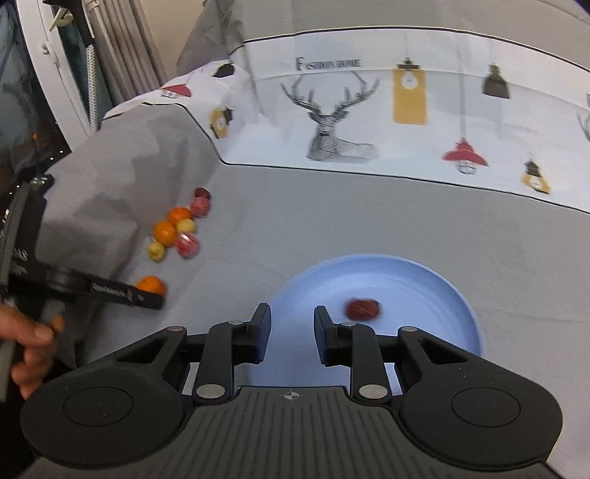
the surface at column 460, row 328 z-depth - 209 millimetres
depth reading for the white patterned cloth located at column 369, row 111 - 443 millimetres
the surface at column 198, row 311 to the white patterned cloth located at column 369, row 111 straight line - 427 millimetres
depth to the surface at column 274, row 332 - 247 millimetres
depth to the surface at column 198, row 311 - 288 millimetres
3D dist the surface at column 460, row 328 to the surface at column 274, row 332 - 173 millimetres
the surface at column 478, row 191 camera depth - 334 millimetres
